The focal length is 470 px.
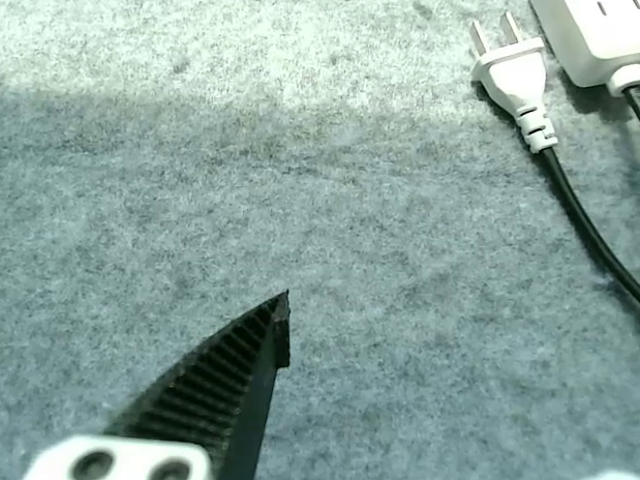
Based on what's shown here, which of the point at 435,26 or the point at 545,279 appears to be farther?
the point at 435,26

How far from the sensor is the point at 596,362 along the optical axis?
146 millimetres

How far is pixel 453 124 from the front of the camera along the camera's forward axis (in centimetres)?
17.0

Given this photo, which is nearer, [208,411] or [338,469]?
[208,411]

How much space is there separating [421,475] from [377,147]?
10.8 cm

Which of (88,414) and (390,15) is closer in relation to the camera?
(88,414)

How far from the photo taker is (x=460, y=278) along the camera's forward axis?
0.506ft

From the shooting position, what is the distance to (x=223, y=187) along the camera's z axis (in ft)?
0.55

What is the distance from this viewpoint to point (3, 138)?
0.588 feet

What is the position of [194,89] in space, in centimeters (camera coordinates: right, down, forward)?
(-4.8, -5.8, 18.1)

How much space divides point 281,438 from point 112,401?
5.6 centimetres

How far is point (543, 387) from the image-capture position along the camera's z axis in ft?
0.47

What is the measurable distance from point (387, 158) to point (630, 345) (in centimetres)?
9.8

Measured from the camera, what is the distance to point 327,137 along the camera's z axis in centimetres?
17.2

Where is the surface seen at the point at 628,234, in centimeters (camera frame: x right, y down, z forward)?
(10.2, -0.2, 15.6)

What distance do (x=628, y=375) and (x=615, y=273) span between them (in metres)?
0.03

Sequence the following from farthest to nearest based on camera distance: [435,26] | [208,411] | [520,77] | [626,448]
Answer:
[435,26], [520,77], [626,448], [208,411]

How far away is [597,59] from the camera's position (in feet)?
0.51

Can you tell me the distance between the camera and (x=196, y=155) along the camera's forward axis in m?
0.17

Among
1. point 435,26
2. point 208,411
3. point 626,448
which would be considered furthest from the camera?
point 435,26

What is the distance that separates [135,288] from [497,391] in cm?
12.2

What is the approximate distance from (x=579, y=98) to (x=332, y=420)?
5.59 inches

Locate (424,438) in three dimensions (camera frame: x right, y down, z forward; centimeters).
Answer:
(3.2, 6.0, 14.2)
